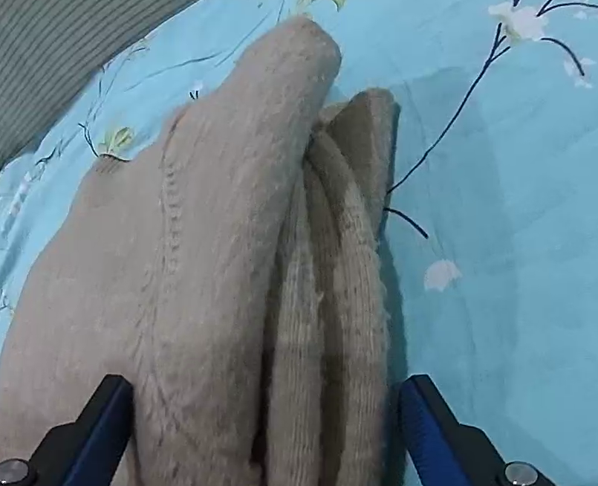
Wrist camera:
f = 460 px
- the spot at column 561, row 199 depth (from camera): 4.2 inches
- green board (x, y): no green board in this image
- camera range gap the spot at column 426, row 77 over the spot at column 590, row 99: 2.0 inches
- the folded garment near column 196, row 330 distance from viewpoint: 4.0 inches
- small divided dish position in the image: not in frame
